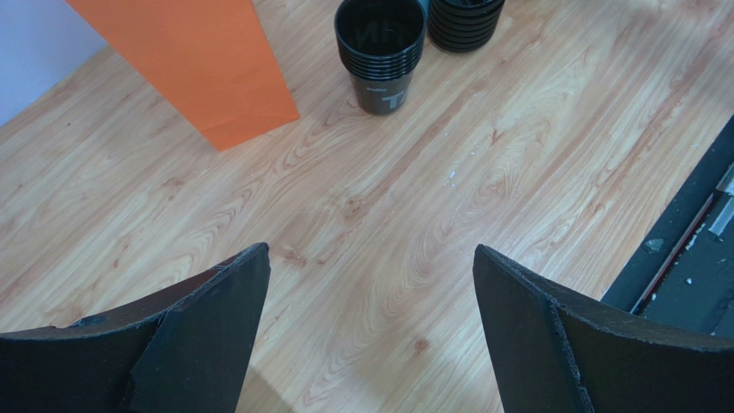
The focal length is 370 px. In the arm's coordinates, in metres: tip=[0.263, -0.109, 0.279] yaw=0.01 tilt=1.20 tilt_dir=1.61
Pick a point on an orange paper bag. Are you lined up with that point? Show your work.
Orange paper bag: at (192, 42)
Where the gripper would land if it went straight down: (388, 306)
Error right in the picture ≈ -0.162 m
Error up in the picture ≈ 0.204 m
Picture right, in the arm's axes = (cos(yaw), sin(yaw)) = (cos(0.01), sin(0.01)) = (1.000, 0.010)
Picture up, in the arm's axes = (-sin(yaw), cos(yaw)) = (-0.010, 1.000)
Move = error right × picture right + error up × picture up = -0.162 × (1.000, 0.010) + 0.204 × (-0.010, 1.000) = (-0.164, 0.202) m
Goal = tip + move = (0.263, -0.109) + (-0.164, 0.202) = (0.099, 0.093) m
Distance to move = √((-0.164)² + 0.202²) = 0.260 m
Lined up (within 0.02 m)? 0.260 ≥ 0.02, so no
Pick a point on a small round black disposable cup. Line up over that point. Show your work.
Small round black disposable cup: at (381, 26)
Where the gripper would land if it went straight down: (388, 306)
Error right in the picture ≈ -0.006 m
Error up in the picture ≈ 0.295 m
Picture right, in the arm's axes = (cos(yaw), sin(yaw)) = (cos(0.01), sin(0.01)) = (1.000, 0.010)
Picture up, in the arm's axes = (-sin(yaw), cos(yaw)) = (-0.010, 1.000)
Move = error right × picture right + error up × picture up = -0.006 × (1.000, 0.010) + 0.295 × (-0.010, 1.000) = (-0.009, 0.295) m
Goal = tip + move = (0.263, -0.109) + (-0.009, 0.295) = (0.254, 0.186) m
Distance to move = √((-0.009)² + 0.295²) = 0.295 m
Already lined up (within 0.02 m)? 0.295 ≥ 0.02, so no
